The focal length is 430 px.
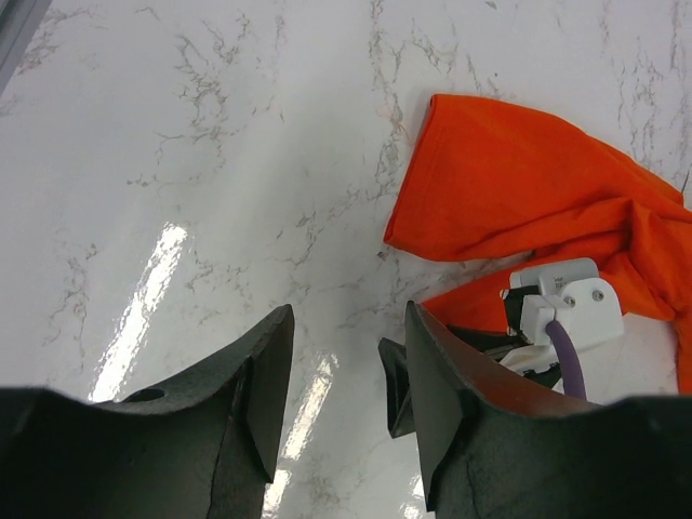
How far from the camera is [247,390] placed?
0.278 ft

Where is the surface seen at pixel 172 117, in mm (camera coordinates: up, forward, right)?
(105, 308, -131)

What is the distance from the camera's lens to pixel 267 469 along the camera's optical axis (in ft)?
0.345

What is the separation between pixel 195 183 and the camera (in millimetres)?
315

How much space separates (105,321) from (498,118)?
1.162ft

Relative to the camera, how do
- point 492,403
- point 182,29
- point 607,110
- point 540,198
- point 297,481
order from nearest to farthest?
point 492,403
point 182,29
point 297,481
point 540,198
point 607,110

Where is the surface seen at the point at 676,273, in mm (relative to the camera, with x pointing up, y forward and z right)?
(-12, 407, 315)

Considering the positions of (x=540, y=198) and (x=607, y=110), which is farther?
(x=607, y=110)

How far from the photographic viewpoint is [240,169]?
1.064 ft

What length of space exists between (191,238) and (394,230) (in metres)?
0.160

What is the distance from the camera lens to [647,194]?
1.314ft

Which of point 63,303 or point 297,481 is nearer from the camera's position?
point 63,303

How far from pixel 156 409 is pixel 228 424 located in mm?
16

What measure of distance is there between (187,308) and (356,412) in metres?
0.165

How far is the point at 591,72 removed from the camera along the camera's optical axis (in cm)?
42.0

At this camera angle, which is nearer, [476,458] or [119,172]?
[476,458]

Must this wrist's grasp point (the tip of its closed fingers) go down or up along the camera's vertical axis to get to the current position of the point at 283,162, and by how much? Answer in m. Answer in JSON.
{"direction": "up", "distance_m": 0.096}

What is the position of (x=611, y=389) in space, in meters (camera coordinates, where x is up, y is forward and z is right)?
(-0.138, 0.449, 0.277)

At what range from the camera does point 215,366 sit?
91mm

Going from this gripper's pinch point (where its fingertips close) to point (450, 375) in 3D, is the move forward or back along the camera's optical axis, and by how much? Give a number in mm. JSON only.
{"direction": "back", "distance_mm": 64}

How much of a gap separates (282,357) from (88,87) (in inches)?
10.84

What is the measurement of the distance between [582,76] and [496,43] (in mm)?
102

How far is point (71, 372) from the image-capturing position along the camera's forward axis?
0.976ft

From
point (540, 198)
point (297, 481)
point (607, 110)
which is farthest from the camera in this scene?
point (607, 110)

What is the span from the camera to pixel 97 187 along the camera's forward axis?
0.296 meters

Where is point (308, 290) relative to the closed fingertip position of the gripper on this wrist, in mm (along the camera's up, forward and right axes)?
(-5, 196, -34)

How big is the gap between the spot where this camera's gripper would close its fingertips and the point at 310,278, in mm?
199
